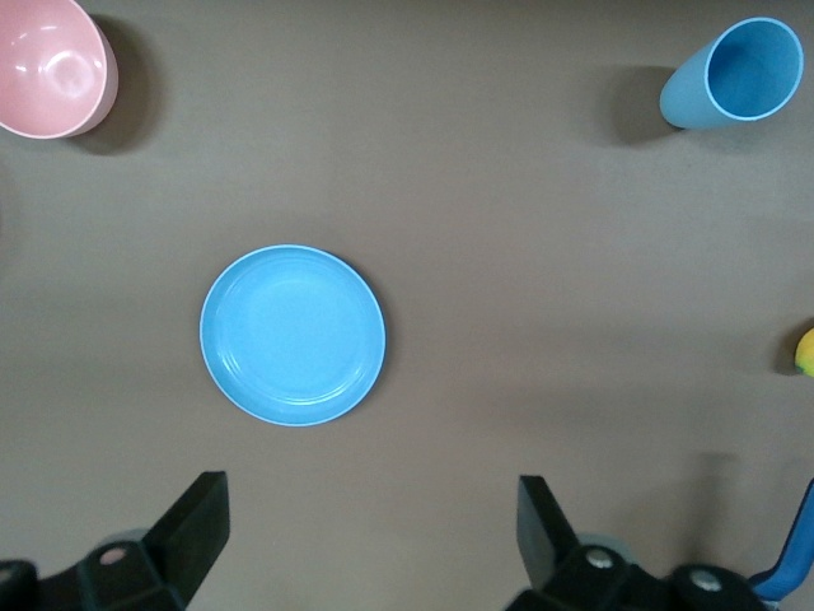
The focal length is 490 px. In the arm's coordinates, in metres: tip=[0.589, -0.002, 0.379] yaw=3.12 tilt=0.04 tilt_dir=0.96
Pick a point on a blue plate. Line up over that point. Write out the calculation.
Blue plate: pixel (293, 323)
Spot straight below the gripper: (404, 309)
Error right in the image ≈ -0.123 m
Error up in the image ≈ -0.014 m
Image right, in the arm's axes = (cos(yaw), sin(yaw)) = (cos(3.12), sin(3.12)) = (-1.000, 0.022)
Image up, in the arm's axes = (-sin(yaw), cos(yaw)) = (-0.022, -1.000)
Move = error right × image right + error up × image up = -0.123 × (-1.000, 0.022) + (-0.014) × (-0.022, -1.000) = (0.123, 0.011) m
Goal = tip + move = (0.589, -0.002) + (0.123, 0.011) = (0.712, 0.009) m
Distance to move = √(0.123² + 0.011²) = 0.123 m
Already lined up (within 0.02 m)? 0.123 ≥ 0.02, so no
